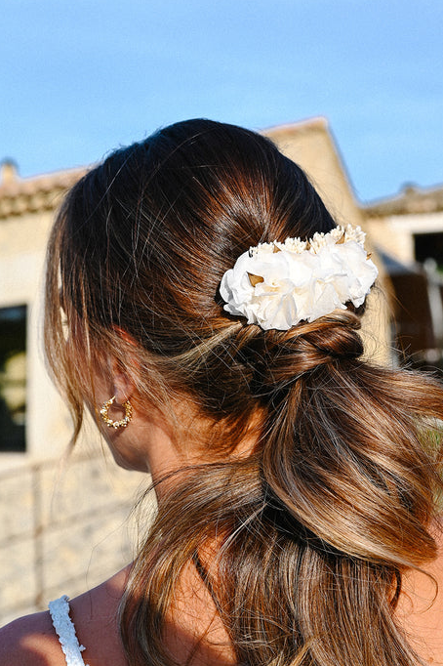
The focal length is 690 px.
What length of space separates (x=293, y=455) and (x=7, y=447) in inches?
289

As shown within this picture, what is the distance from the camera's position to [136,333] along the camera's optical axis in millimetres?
1239

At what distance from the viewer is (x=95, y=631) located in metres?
1.06

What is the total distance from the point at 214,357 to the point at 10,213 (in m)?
6.63

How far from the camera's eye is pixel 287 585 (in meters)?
1.04

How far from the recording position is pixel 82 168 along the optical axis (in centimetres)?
744

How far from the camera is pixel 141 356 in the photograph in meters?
1.24

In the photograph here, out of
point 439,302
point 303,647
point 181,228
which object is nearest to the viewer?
point 303,647

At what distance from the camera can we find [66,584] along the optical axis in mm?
5427

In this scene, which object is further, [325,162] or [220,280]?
[325,162]

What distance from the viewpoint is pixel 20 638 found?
1.01 metres

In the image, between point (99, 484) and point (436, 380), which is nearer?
point (436, 380)

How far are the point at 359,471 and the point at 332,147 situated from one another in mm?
6299

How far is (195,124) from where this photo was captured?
4.39 ft

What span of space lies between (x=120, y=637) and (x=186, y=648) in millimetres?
102

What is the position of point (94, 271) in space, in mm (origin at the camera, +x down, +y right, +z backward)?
(-112, -233, -1280)

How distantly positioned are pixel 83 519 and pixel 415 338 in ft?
22.6

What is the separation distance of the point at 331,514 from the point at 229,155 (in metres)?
0.64

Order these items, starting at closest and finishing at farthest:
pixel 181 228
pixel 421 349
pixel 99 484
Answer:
pixel 181 228
pixel 99 484
pixel 421 349

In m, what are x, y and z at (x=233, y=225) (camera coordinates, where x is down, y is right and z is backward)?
(-0.18, 0.02, -1.19)

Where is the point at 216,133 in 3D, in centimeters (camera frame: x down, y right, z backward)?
(-37, -1, -130)

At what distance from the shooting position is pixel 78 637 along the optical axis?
1047mm

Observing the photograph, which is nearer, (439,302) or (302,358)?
(302,358)
